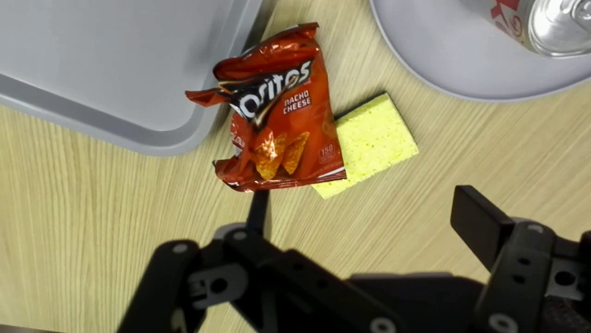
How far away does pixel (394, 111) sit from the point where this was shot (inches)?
11.7
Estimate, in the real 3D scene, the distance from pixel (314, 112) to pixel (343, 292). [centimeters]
20.9
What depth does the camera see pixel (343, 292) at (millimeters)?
79
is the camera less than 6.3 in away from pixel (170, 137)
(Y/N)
N
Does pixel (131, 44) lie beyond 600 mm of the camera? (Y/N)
N
